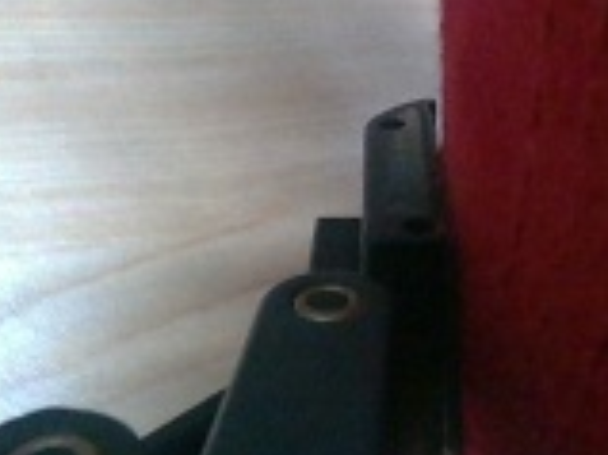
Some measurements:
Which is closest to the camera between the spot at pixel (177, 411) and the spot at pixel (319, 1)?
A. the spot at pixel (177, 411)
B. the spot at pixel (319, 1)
A. the spot at pixel (177, 411)
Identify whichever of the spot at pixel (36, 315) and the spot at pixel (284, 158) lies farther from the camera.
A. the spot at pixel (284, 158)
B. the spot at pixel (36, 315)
A. the spot at pixel (284, 158)
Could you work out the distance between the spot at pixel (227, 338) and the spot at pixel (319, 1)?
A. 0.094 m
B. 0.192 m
A. 0.094 m
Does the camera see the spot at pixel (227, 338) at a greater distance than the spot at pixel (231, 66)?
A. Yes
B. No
B. No
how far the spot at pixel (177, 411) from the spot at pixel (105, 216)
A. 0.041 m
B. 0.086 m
A. 0.041 m
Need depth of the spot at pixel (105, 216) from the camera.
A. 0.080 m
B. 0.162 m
B. 0.162 m
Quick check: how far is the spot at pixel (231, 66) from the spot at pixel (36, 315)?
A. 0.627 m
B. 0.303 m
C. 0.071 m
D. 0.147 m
C. 0.071 m
